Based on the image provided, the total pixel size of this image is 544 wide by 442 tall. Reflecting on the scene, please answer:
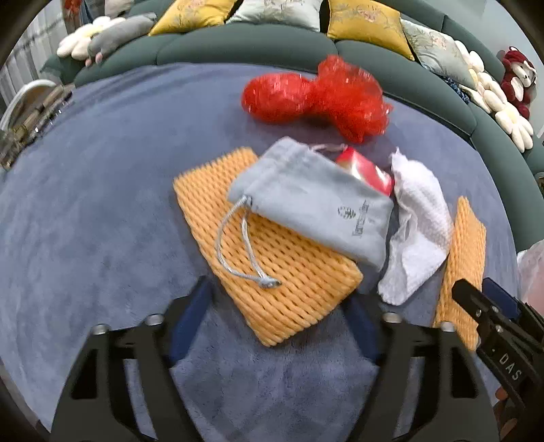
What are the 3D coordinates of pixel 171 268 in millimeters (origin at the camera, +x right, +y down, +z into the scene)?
(-64, 30, 120)

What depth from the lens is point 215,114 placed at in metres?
0.20

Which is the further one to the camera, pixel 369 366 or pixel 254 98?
pixel 254 98

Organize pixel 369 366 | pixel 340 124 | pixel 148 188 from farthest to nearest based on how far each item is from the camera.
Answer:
1. pixel 340 124
2. pixel 148 188
3. pixel 369 366

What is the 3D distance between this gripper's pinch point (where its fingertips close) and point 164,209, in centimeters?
9.1

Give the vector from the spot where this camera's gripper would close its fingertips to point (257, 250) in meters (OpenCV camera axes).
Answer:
(-0.008, -0.019, -0.017)

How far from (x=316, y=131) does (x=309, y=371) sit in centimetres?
20.2

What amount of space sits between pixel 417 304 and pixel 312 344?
0.278ft

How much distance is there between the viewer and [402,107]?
0.837 feet

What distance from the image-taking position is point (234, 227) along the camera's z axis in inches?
4.70

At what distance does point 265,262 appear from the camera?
110 millimetres

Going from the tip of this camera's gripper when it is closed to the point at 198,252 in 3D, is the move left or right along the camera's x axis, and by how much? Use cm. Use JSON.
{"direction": "left", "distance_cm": 4.7}

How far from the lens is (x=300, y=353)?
0.336ft

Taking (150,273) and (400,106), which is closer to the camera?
(150,273)

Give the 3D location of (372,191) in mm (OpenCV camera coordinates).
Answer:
(66, -19, 126)

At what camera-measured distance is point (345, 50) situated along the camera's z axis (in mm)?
556

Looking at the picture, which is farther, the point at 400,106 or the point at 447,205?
the point at 400,106

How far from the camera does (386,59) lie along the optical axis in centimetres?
53.7

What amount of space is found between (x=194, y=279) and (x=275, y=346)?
0.06m

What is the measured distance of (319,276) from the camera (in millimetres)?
103

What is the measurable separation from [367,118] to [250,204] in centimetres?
12.8

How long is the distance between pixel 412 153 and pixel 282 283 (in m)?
0.22

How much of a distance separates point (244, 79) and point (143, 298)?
0.28 meters

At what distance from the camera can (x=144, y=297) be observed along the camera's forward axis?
0.358 ft

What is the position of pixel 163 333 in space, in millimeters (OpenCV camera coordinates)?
(-42, 43, 63)

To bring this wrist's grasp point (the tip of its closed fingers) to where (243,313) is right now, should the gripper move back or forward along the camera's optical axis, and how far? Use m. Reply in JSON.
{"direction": "back", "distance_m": 0.026}

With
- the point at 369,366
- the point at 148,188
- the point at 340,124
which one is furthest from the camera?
the point at 340,124
